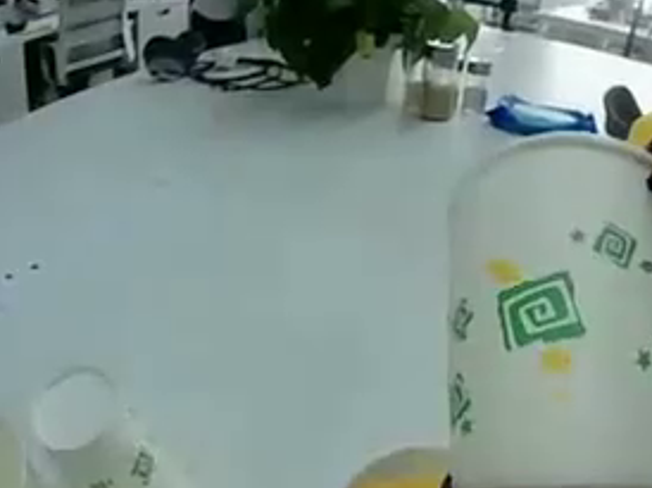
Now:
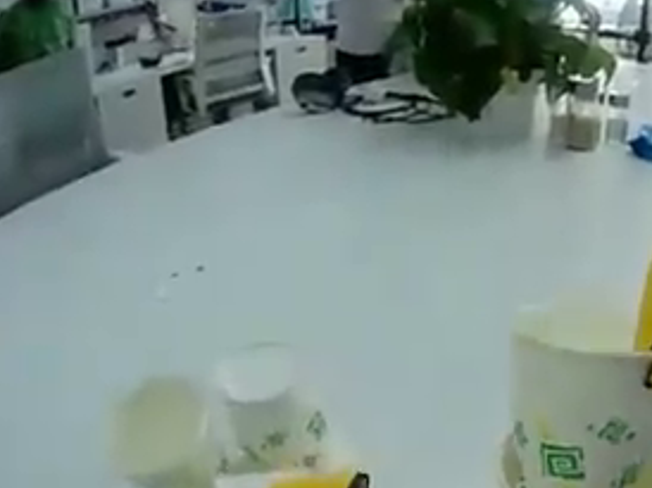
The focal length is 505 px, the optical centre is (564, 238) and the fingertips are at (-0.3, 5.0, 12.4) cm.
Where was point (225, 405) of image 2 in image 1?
[46, 453]
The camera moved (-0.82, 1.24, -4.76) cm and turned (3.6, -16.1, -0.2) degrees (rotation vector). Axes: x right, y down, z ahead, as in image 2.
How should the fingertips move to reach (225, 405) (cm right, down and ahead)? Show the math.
In image 1: (46, 453)
Lens distortion: too large to triangulate
Estimated depth: about 20.9 cm
Right of the camera: about -17.7 cm
Down from the camera: about 8.7 cm
From the fingertips = (right, down, depth) - fingertips = (-17.7, 8.7, 20.9) - (-0.3, 5.0, 12.4) = (-17.4, 3.7, 8.5) cm
Between the fingers? no
